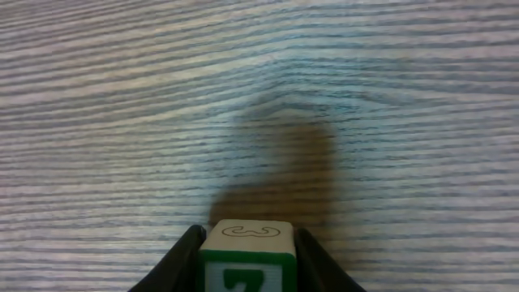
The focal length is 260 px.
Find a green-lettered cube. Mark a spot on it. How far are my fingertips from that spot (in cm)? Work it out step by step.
Where the fingertips would meet: pixel (256, 241), depth ≈ 9.5 cm
Green-lettered cube: pixel (247, 264), depth ≈ 7.3 cm
Ahead = object depth − fingertip depth = 7.3 − 9.5 = -2.2 cm
Right of the fingertips ≈ -0.2 cm
Down from the fingertips ≈ -0.1 cm
Total distance = √(ahead² + right² + down²) = √((-2.2)² + (-0.2)² + (-0.1)²) = 2.2 cm
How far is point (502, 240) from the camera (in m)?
0.094
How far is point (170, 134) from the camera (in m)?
0.111
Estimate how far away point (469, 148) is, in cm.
9.5
